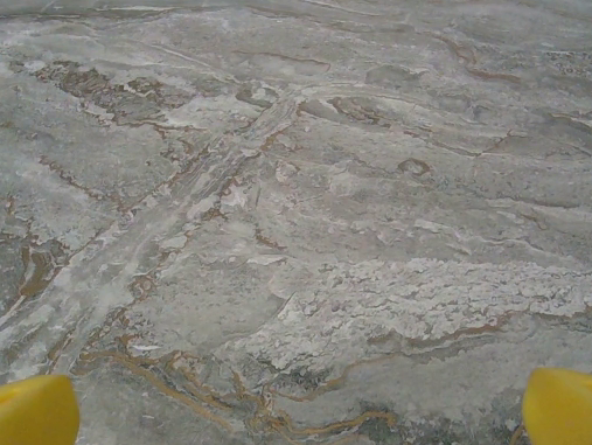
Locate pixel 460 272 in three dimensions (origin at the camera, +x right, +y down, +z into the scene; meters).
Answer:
(0.066, 0.020, 0.182)

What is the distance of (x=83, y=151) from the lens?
0.819 feet

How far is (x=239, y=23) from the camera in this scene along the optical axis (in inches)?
12.82

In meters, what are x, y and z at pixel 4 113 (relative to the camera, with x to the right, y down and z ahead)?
(-0.180, -0.067, 0.279)

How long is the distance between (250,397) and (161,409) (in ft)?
0.102

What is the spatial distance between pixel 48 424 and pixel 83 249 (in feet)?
0.437

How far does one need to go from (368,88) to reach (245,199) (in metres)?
0.105

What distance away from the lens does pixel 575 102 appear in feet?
0.796

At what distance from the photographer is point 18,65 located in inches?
12.32

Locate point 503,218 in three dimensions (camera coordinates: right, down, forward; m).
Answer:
(0.090, -0.002, 0.197)

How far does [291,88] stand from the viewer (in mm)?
271

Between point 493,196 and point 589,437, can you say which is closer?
point 589,437

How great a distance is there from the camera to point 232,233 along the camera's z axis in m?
0.204

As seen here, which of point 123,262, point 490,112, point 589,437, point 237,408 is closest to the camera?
point 589,437

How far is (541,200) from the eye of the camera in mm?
202

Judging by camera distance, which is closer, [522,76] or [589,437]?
[589,437]

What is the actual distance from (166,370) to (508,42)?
27.3 centimetres

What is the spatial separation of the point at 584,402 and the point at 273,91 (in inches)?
9.06

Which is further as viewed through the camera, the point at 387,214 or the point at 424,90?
the point at 424,90

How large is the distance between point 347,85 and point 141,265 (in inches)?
6.13

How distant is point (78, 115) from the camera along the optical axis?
272 millimetres

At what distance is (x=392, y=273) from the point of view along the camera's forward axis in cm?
18.4

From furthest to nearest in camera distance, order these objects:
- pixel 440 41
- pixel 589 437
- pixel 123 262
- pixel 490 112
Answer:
pixel 440 41 → pixel 490 112 → pixel 123 262 → pixel 589 437
